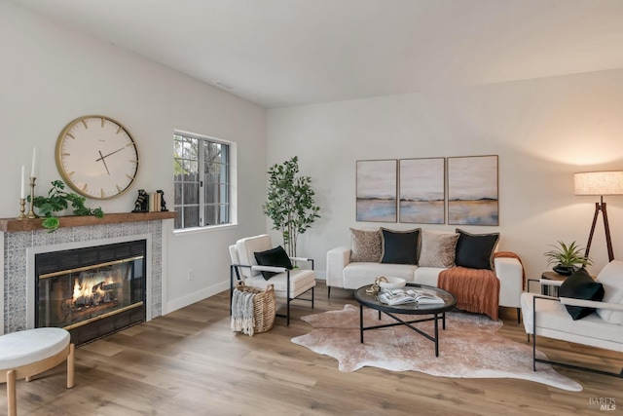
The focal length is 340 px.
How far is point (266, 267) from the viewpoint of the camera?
3758mm

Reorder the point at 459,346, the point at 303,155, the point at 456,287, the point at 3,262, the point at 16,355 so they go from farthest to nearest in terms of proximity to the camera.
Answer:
the point at 303,155, the point at 456,287, the point at 459,346, the point at 3,262, the point at 16,355

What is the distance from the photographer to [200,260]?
4531mm

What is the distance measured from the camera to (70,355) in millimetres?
2447

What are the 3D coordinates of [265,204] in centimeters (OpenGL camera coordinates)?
(-79, 7, -587)

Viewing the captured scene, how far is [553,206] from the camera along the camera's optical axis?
437 cm

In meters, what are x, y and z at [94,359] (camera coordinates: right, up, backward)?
(-1.78, -1.25, -2.83)

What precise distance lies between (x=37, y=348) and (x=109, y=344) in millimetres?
995

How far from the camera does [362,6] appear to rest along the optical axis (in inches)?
107

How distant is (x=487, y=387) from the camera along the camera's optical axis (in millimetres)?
2424

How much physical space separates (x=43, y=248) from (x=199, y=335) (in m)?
1.52

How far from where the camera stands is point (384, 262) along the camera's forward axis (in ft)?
15.0

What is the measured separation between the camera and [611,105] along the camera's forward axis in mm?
4105

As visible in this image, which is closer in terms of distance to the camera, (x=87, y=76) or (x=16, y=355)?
(x=16, y=355)

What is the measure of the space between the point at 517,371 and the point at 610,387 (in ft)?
1.90

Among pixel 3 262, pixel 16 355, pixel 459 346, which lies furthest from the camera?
pixel 459 346

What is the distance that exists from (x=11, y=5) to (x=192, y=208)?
2.60m

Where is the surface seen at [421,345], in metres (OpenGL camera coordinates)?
(0.99, -1.23, -3.09)

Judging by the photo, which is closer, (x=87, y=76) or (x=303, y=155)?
(x=87, y=76)

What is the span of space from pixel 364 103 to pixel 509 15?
8.61ft

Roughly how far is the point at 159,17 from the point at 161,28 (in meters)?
0.22

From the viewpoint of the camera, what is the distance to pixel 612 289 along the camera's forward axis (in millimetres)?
2584

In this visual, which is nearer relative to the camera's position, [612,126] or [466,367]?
[466,367]
